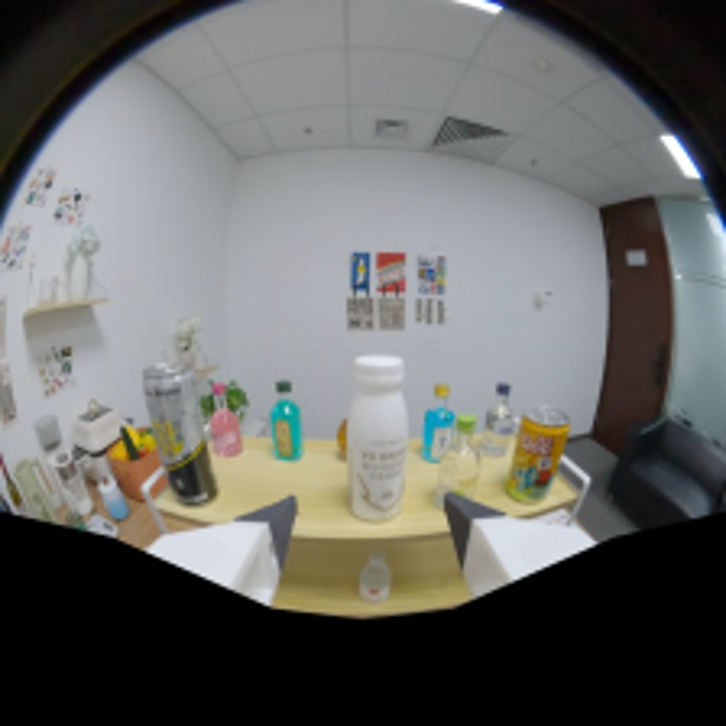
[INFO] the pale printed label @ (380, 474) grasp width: 4.2 cm
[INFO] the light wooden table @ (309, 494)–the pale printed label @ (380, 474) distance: 9.9 cm
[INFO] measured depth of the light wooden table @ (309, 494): 27.4 cm
